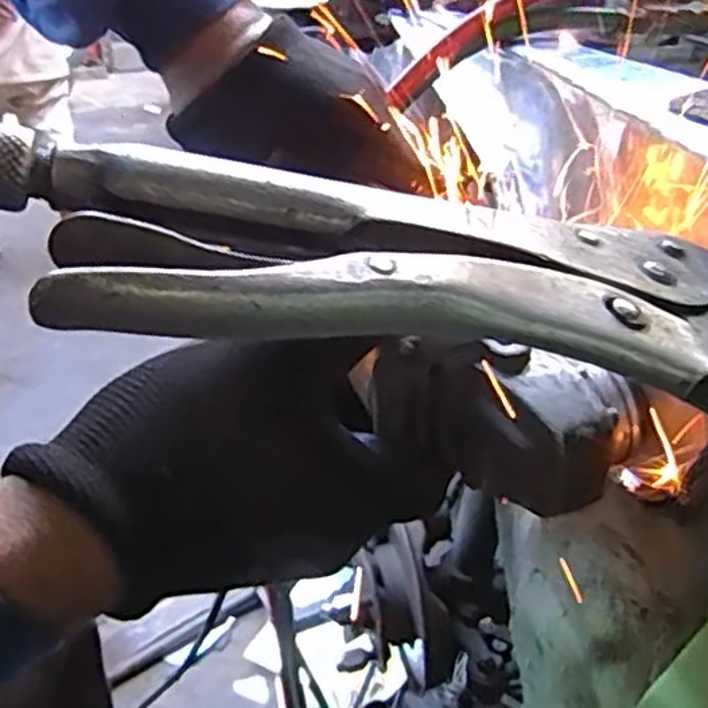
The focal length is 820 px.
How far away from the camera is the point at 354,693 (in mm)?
1299

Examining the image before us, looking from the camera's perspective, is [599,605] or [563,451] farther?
[599,605]

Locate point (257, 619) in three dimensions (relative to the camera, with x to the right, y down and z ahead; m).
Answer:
(-0.167, 0.470, 1.519)

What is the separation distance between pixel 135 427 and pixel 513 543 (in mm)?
266

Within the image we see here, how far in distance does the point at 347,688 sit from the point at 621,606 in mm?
1044

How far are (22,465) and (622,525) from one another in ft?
0.750

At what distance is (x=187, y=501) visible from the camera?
0.252m

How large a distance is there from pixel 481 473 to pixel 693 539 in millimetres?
81

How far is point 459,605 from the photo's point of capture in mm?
944

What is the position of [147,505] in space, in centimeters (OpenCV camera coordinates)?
(-6.0, 4.4, 25.0)

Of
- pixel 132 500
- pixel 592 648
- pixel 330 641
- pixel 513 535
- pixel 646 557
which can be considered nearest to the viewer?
pixel 132 500

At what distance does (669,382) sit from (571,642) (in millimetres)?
250

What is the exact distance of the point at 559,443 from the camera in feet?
0.848

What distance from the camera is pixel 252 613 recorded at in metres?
1.516

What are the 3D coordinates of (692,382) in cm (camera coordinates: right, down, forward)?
(7.5, 0.6, 17.8)

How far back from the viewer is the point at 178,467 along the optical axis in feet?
0.831

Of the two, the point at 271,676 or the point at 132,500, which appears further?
the point at 271,676

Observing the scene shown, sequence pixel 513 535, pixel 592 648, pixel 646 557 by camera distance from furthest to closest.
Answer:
pixel 513 535 > pixel 592 648 > pixel 646 557

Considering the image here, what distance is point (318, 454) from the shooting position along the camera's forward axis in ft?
0.899

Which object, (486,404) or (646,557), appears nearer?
(486,404)

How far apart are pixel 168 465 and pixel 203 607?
4.511ft

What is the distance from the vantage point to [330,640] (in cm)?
138.7

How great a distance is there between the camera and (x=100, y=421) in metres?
0.259
